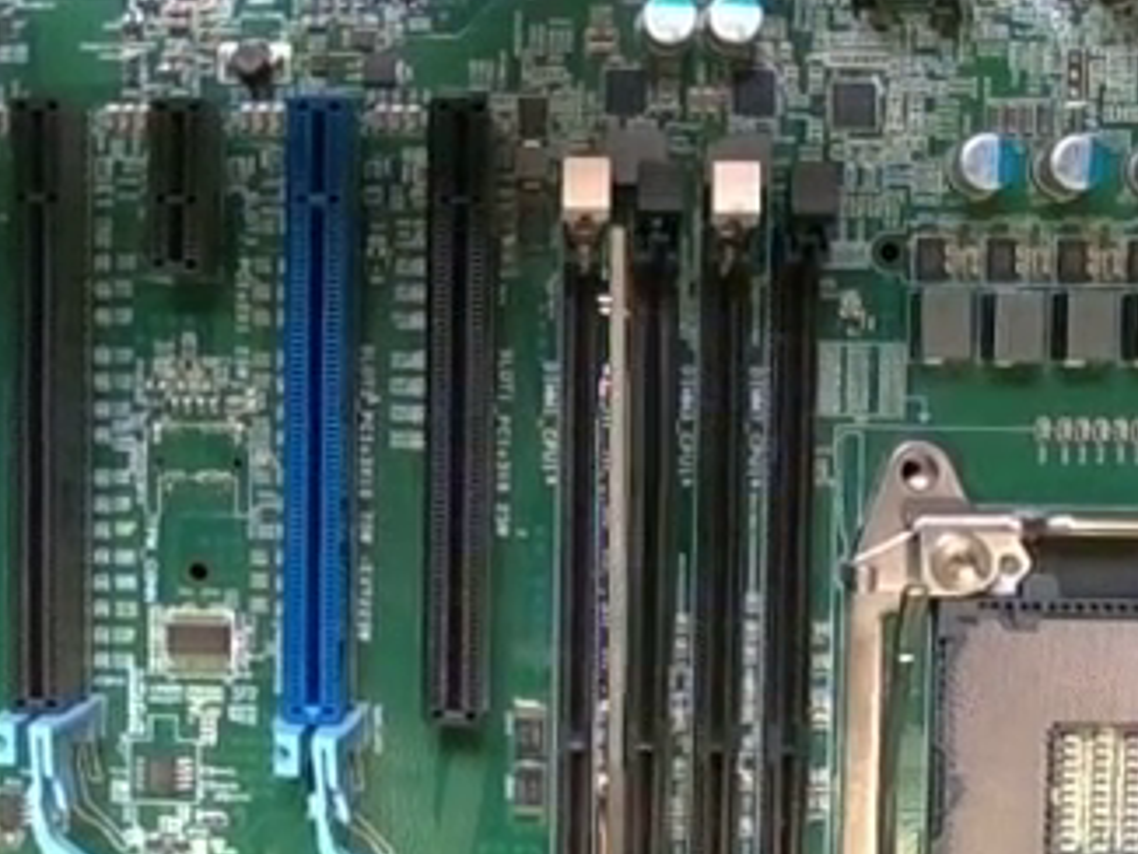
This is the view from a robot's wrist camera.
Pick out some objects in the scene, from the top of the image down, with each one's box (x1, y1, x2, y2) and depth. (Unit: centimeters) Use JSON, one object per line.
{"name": "black expansion slot", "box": [424, 98, 497, 728], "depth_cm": 20.4}
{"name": "black expansion slot", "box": [144, 98, 224, 280], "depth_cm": 20.2}
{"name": "black memory slot", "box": [7, 102, 91, 707], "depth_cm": 20.5}

